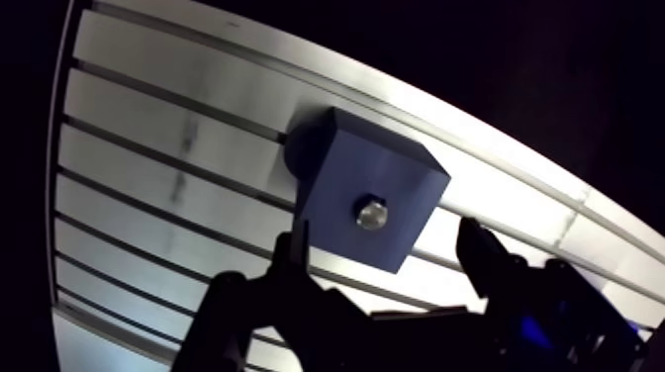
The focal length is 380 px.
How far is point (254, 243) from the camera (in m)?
0.316
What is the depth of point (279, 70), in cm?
26.6
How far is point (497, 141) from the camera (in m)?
0.277
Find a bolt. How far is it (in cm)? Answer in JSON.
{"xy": [373, 213], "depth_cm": 21.8}
